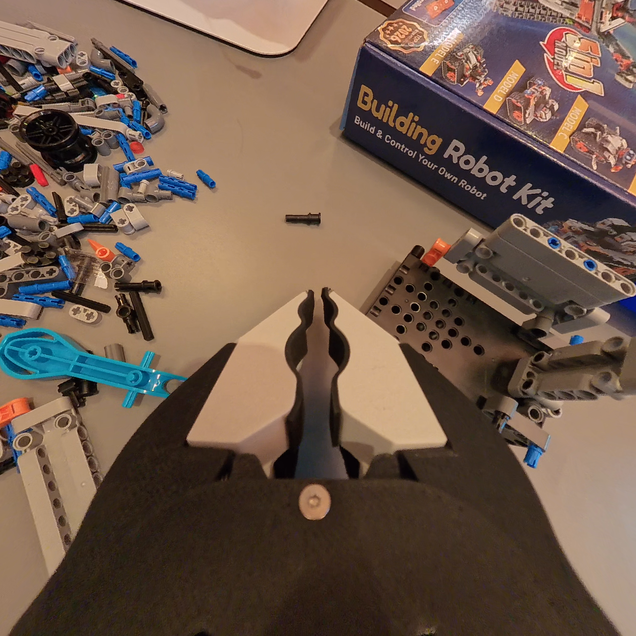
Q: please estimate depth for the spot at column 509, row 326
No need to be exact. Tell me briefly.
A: 6 inches.
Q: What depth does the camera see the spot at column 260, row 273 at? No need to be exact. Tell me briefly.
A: Around 7 inches.
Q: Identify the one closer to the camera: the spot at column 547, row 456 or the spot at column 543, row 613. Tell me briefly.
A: The spot at column 543, row 613, by the look of it.
